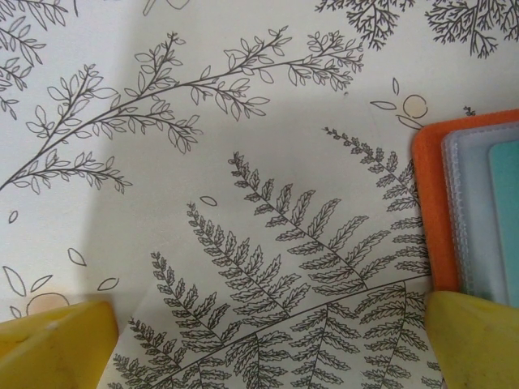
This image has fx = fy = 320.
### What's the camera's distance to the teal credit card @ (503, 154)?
84 mm

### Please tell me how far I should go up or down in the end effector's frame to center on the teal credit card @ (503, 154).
Up: 45 mm

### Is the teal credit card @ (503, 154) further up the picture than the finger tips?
Yes

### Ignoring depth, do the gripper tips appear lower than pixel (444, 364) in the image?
No

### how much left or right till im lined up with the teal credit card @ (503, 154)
Right: 63 mm

